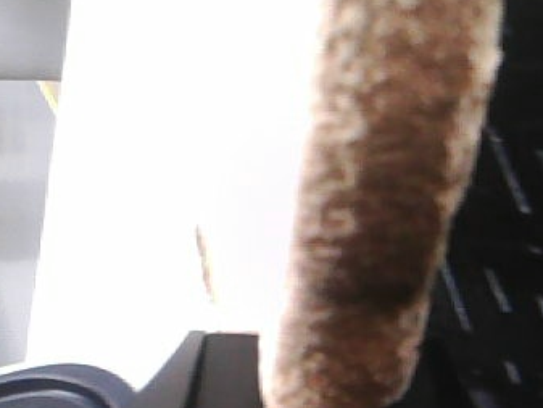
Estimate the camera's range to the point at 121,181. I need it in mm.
460 millimetres
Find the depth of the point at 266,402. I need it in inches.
3.6 inches
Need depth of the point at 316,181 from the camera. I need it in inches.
2.8 inches
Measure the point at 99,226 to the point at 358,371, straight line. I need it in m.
0.432 metres
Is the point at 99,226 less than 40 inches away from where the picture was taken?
yes
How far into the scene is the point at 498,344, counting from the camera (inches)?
5.3 inches
